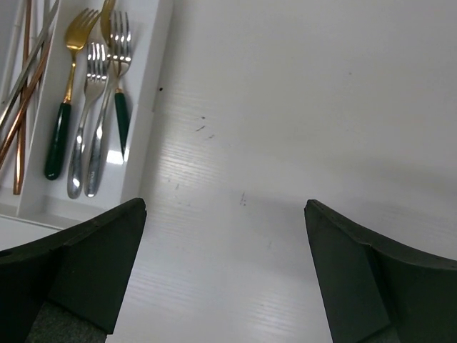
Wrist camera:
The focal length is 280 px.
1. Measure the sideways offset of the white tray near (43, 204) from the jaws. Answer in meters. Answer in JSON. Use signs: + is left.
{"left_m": 0.202}
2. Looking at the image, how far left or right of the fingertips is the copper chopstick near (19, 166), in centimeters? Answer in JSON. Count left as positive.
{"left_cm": 23.1}
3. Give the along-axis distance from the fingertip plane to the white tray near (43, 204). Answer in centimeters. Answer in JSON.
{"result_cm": 8.3}
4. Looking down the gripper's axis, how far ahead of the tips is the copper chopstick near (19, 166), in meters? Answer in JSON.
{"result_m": 0.115}
